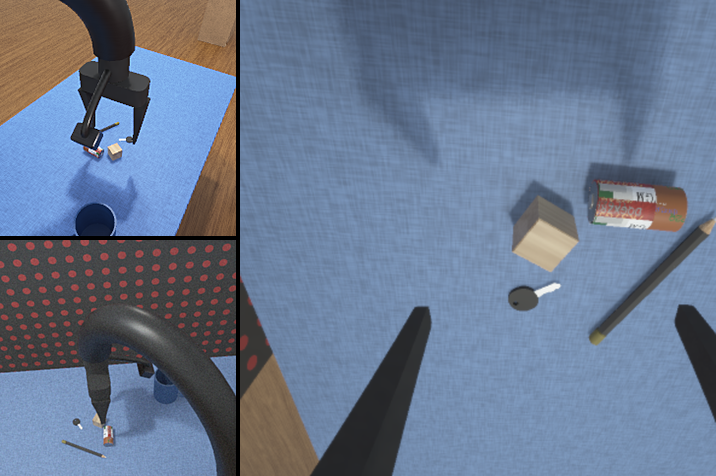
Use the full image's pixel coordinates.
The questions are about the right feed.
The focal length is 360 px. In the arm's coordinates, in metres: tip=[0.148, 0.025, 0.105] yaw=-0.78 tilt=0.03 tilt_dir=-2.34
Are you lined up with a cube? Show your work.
Cube: pixel (545, 235)
Going straight down, the gripper lands at: (545, 231)
Offset right in the image: about -0.001 m
Offset up in the image: about -0.002 m
Image right, in the arm's axes = (cos(yaw), sin(yaw)) = (cos(-0.78), sin(-0.78)) = (0.711, -0.703)
Image up, in the arm's axes = (-sin(yaw), cos(yaw)) = (0.703, 0.711)
Move = offset right * image right + offset up * image up = -0.001 * (0.711, -0.703) + (-0.002) * (0.703, 0.711) = (-0.002, -0.001) m
New position = tip + move = (0.148, 0.025) + (-0.002, -0.001) = (0.146, 0.024) m
Distance to move = sqrt((-0.002)^2 + (-0.001)^2) = 0.002 m
Lined up (within 0.02 m)? 0.002 < 0.02, so yes
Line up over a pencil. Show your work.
Pencil: pixel (653, 280)
Going straight down, the gripper lands at: (545, 231)
Offset right in the image: about 0.075 m
Offset up in the image: about -0.054 m
Image right, in the arm's axes = (cos(yaw), sin(yaw)) = (cos(-0.78), sin(-0.78)) = (0.711, -0.703)
Image up, in the arm's axes = (-sin(yaw), cos(yaw)) = (0.703, 0.711)
Move = offset right * image right + offset up * image up = 0.075 * (0.711, -0.703) + (-0.054) * (0.703, 0.711) = (0.015, -0.091) m
New position = tip + move = (0.148, 0.025) + (0.015, -0.091) = (0.163, -0.066) m
Distance to move = sqrt(0.015^2 + (-0.091)^2) = 0.092 m
Lined up before moving (within 0.02 m)? 0.092 >= 0.02, so no
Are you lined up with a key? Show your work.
Key: pixel (529, 296)
Going straight down, the gripper lands at: (545, 231)
Offset right in the image: about -0.010 m
Offset up in the image: about -0.073 m
Image right, in the arm's axes = (cos(yaw), sin(yaw)) = (cos(-0.78), sin(-0.78)) = (0.711, -0.703)
Image up, in the arm's axes = (-sin(yaw), cos(yaw)) = (0.703, 0.711)
Move = offset right * image right + offset up * image up = -0.010 * (0.711, -0.703) + (-0.073) * (0.703, 0.711) = (-0.058, -0.045) m
New position = tip + move = (0.148, 0.025) + (-0.058, -0.045) = (0.090, -0.020) m
Distance to move = sqrt((-0.058)^2 + (-0.045)^2) = 0.073 m
Lined up (within 0.02 m)? 0.073 >= 0.02, so no
